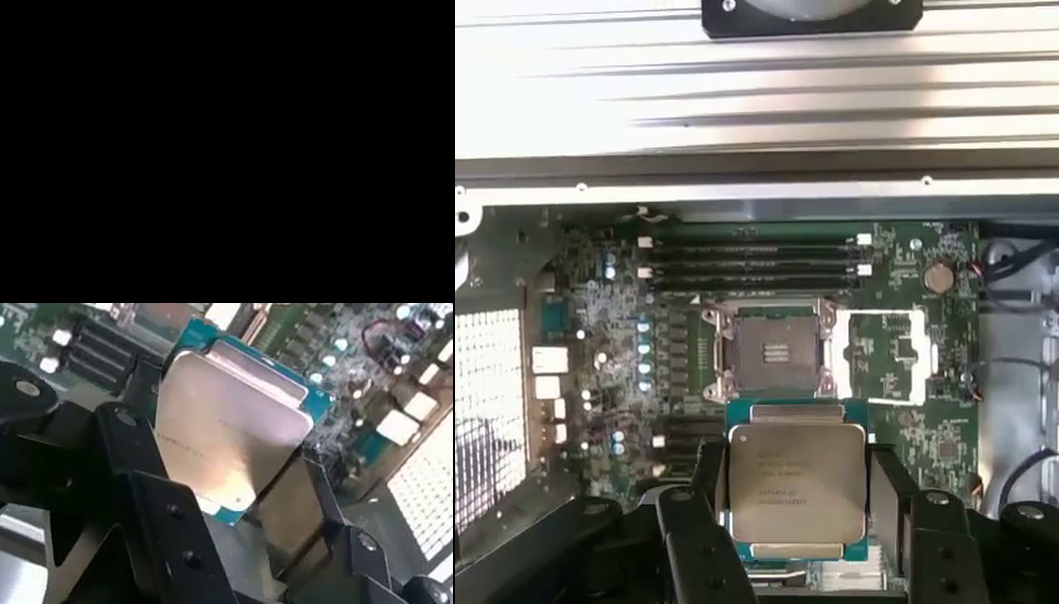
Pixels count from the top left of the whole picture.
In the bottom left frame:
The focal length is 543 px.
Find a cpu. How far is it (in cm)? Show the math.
Location: (230, 431)
Edge pixels: (161, 382), (283, 463)
Span in pixels = √((283 - 161)² + (463 - 382)²) = 146 px
Real span ≈ 3.9 cm
Distance = focal length · real span / span in pixels = 543 · 3.9 / 146 = 14.5 cm
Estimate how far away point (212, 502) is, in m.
0.157
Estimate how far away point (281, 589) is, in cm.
12.8
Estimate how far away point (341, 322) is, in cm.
33.6
